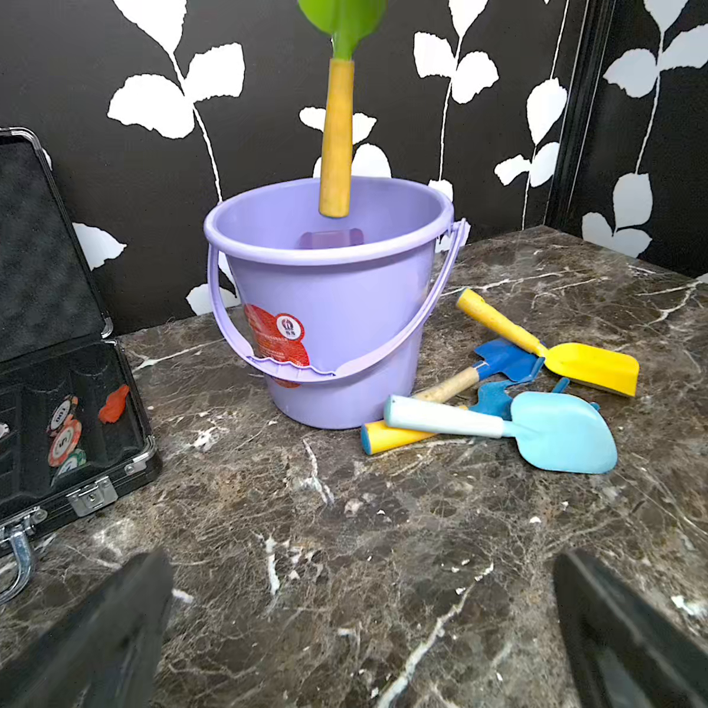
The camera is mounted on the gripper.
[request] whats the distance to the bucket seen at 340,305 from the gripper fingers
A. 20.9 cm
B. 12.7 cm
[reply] A. 20.9 cm
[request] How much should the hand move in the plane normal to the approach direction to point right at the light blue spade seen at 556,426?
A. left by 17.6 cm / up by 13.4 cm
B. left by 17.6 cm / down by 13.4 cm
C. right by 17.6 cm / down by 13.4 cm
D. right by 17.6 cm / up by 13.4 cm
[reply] C. right by 17.6 cm / down by 13.4 cm
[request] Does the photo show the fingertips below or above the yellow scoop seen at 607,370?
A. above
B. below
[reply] B. below
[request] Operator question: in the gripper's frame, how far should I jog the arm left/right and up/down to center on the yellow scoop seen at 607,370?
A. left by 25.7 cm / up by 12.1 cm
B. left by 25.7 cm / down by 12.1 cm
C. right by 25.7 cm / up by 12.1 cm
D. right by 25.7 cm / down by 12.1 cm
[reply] D. right by 25.7 cm / down by 12.1 cm
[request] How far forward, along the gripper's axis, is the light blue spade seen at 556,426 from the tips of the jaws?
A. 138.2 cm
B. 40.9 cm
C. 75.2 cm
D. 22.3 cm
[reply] D. 22.3 cm
